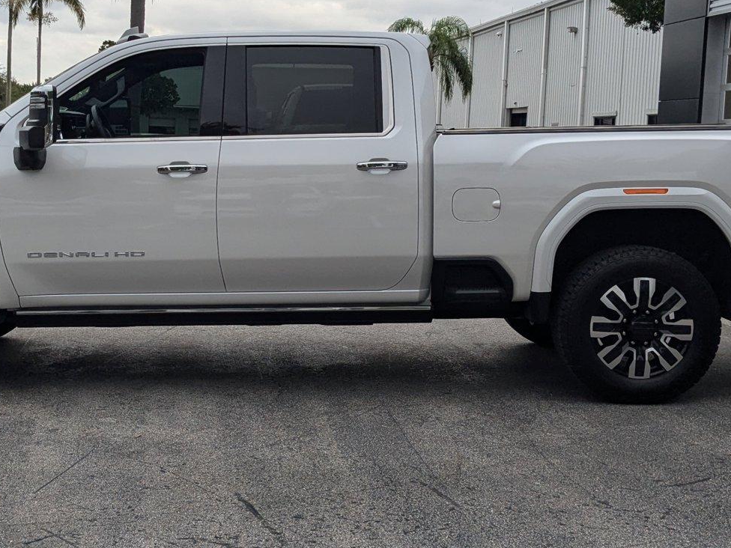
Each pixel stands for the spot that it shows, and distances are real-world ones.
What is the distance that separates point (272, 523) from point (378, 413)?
5.80 ft

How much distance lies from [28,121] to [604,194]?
320 cm

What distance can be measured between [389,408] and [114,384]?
5.66 ft

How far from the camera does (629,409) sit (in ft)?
19.8

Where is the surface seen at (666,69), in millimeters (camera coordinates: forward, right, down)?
(16940, 4767, -3268)

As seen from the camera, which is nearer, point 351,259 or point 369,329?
point 351,259

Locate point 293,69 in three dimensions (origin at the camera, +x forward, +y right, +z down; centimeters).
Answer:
(599, -41, -118)

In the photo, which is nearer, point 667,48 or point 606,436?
point 606,436

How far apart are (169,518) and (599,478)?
192 cm

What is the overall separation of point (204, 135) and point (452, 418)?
208 centimetres

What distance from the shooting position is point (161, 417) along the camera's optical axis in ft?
18.5

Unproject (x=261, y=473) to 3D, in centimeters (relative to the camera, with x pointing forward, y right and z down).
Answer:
(473, -47, 90)

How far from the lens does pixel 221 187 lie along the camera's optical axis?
227 inches

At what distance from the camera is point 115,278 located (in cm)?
584

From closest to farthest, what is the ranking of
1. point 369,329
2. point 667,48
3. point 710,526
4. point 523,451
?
point 710,526
point 523,451
point 369,329
point 667,48

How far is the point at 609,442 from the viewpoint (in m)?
5.39

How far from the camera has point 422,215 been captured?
19.3 feet

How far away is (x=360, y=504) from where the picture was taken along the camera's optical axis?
14.3 ft

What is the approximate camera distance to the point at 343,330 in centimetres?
841

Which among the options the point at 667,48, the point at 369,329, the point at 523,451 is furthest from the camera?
the point at 667,48

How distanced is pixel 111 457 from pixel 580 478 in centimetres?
215

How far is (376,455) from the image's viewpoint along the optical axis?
505 centimetres
